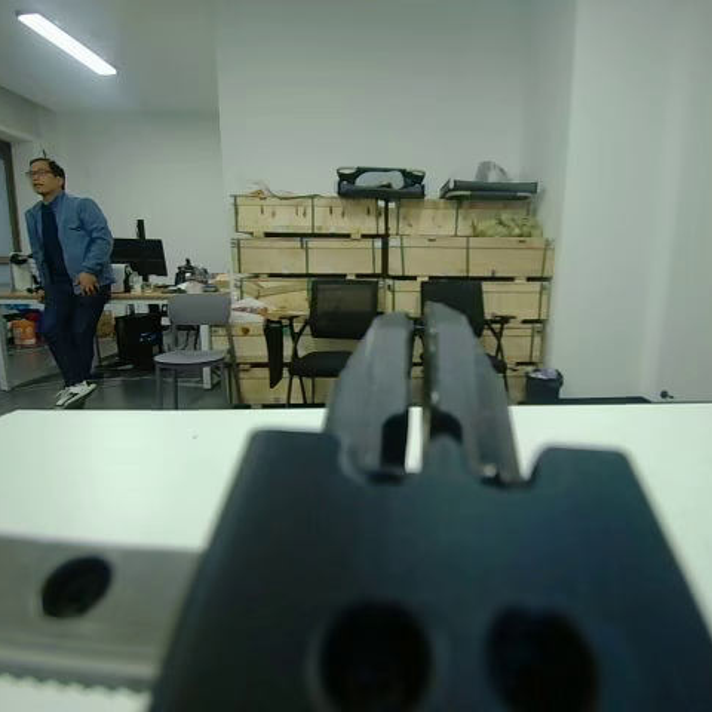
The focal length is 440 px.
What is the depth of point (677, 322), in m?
2.751
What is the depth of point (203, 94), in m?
4.540
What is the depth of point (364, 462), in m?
0.068
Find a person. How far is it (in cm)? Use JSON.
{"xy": [68, 297], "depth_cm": 276.5}
